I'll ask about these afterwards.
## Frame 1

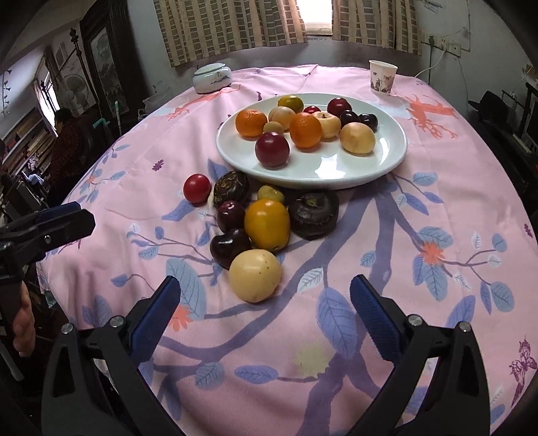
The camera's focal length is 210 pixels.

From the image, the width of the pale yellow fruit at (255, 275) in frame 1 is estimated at 39 millimeters.
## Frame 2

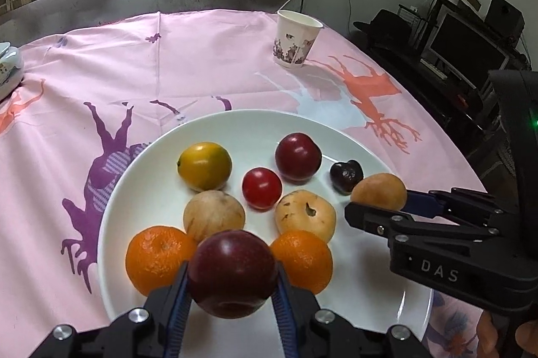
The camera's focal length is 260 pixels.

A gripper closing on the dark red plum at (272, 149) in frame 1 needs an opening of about 38 millimeters.
